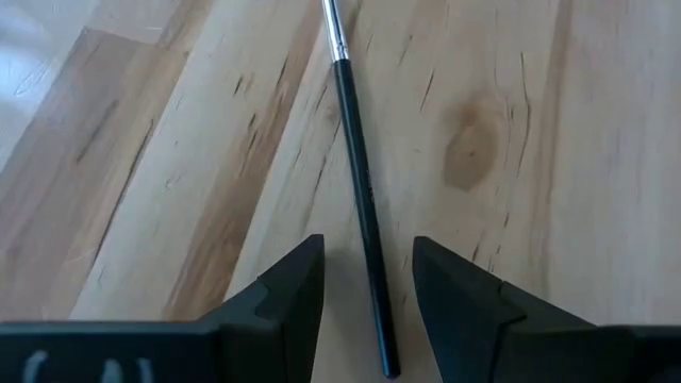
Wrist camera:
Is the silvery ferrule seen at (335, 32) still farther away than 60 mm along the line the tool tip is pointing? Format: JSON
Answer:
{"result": false}
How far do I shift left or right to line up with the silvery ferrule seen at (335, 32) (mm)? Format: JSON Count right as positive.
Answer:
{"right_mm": -13}
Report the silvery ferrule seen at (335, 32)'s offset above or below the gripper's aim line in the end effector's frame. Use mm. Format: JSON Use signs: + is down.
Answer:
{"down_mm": -69}
